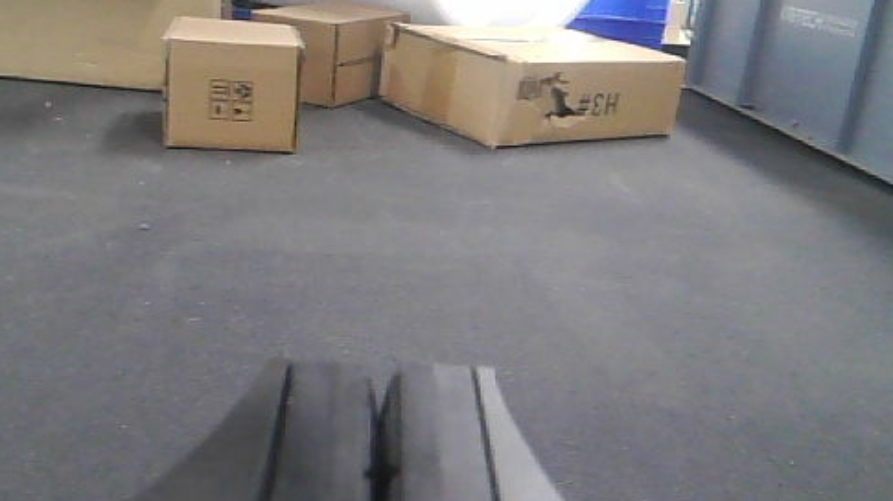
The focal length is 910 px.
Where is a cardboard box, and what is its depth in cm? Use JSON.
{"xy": [505, 87], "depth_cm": 86.4}
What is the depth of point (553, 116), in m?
0.898
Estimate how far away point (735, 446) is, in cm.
40.7
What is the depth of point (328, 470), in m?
0.092
